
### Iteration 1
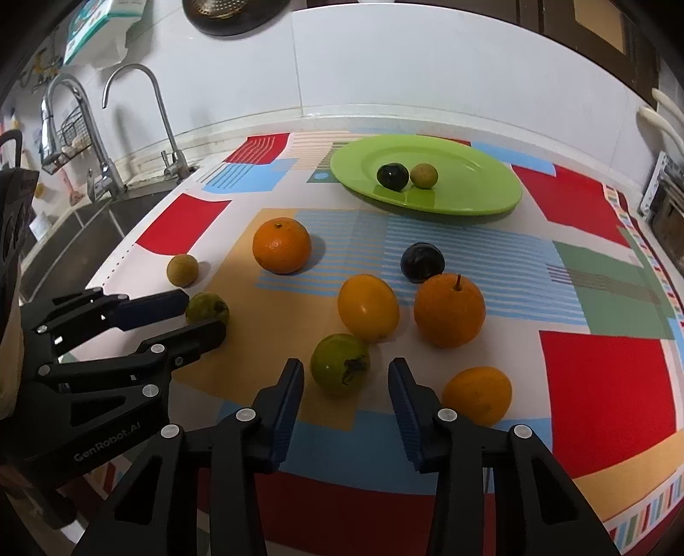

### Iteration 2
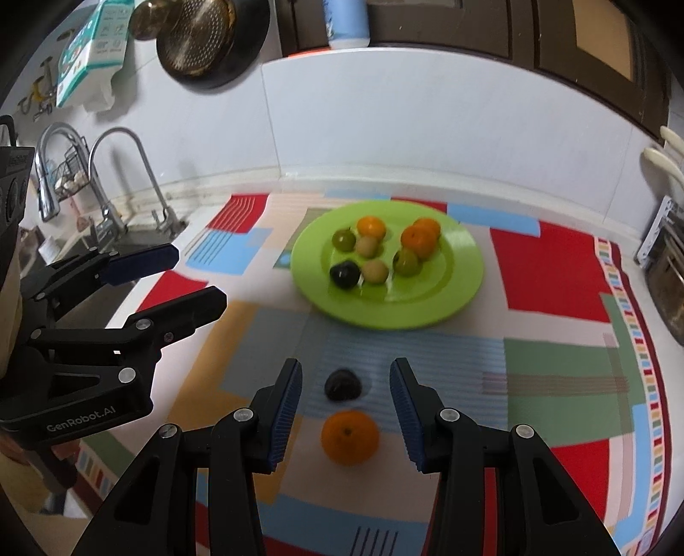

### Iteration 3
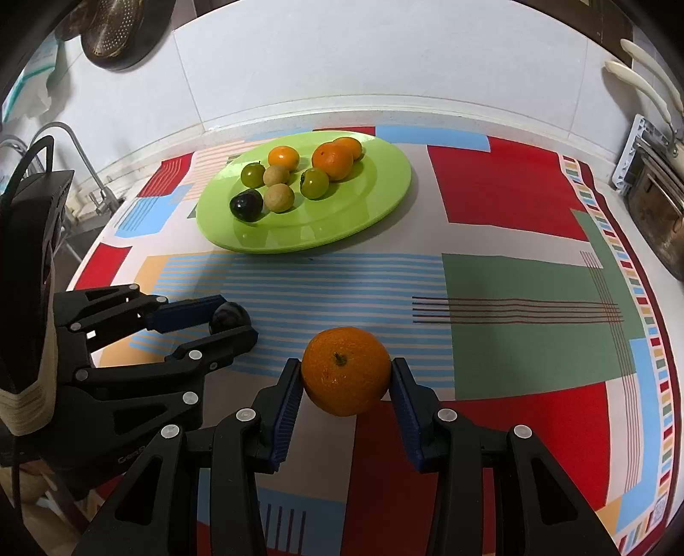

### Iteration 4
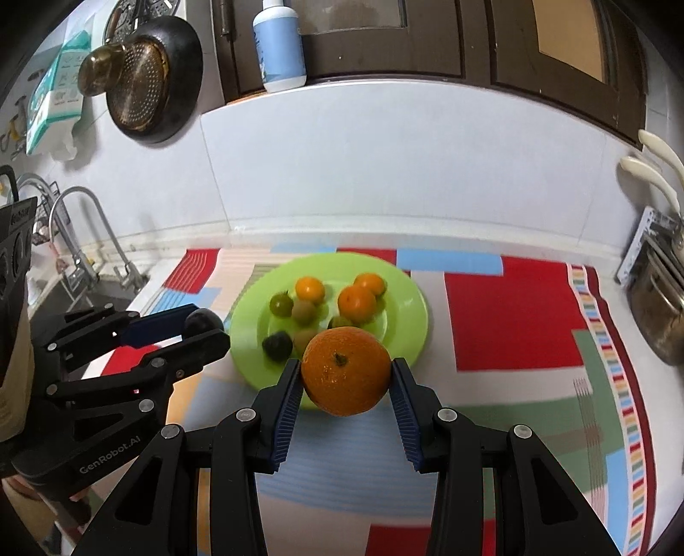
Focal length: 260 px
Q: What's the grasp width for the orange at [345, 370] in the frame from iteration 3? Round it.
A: Around 4 cm
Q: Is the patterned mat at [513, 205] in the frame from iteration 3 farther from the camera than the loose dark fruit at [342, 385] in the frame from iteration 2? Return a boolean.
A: True
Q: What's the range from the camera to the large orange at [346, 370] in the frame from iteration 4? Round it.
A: Around 10 cm
